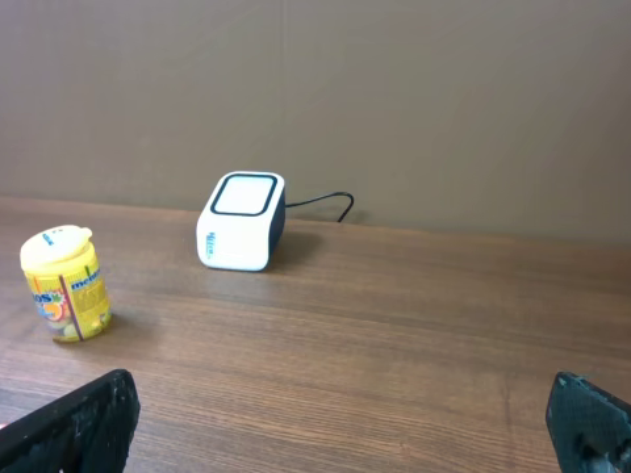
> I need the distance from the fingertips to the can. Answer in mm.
361
